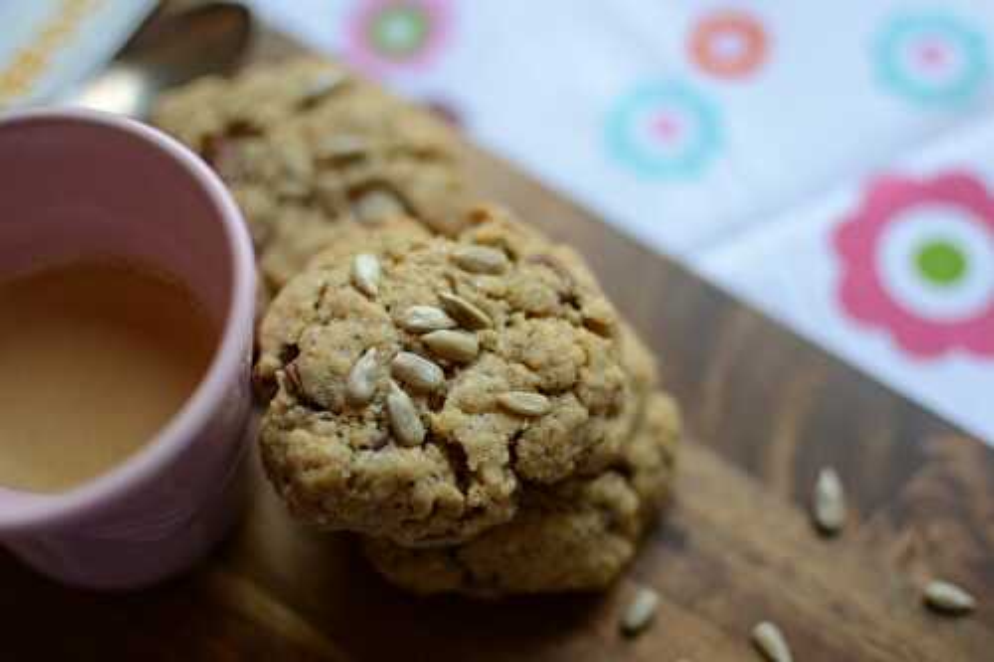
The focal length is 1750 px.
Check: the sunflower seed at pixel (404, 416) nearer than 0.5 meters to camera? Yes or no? yes
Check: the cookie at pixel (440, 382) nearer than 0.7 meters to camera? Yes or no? yes
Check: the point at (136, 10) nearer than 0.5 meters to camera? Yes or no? yes
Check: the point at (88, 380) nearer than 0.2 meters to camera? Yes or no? no
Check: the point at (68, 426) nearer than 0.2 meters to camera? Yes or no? no
